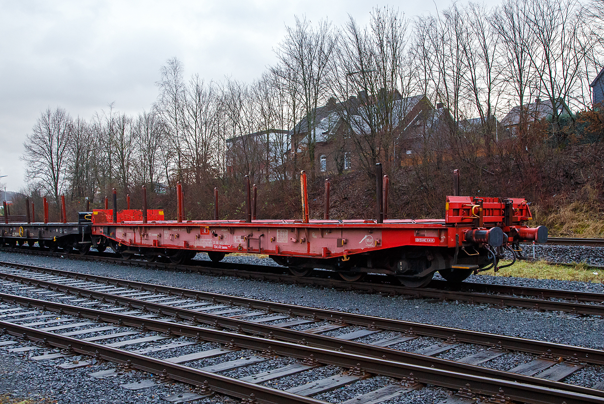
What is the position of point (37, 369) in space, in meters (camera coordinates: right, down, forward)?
(-3.00, 1.90, 4.82)

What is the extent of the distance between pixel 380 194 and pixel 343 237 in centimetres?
118

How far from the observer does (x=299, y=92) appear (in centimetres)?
2830

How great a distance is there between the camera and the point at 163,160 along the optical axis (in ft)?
119

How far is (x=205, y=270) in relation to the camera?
11.8m

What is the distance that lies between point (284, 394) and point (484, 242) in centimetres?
495

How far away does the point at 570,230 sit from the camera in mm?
15555

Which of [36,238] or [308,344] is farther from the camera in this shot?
[36,238]

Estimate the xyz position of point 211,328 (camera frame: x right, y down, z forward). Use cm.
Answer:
(-136, 191, 640)

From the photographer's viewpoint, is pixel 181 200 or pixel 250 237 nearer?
pixel 250 237

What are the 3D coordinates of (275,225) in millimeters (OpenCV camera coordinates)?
(-632, 549, 9969)

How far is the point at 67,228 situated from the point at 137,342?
12.7m

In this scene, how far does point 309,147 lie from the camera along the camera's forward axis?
93.6 ft

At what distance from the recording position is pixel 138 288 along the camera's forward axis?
32.1 feet

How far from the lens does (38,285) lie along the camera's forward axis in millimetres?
10258

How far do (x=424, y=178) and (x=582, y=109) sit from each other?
7.40 m

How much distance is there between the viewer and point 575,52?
755 inches

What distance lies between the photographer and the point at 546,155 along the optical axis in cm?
1853

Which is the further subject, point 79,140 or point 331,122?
point 79,140

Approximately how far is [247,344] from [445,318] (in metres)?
3.15

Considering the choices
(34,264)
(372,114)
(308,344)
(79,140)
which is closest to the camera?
(308,344)

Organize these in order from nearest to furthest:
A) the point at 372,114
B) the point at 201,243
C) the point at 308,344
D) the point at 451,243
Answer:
the point at 308,344 → the point at 451,243 → the point at 201,243 → the point at 372,114

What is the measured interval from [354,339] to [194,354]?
2064mm
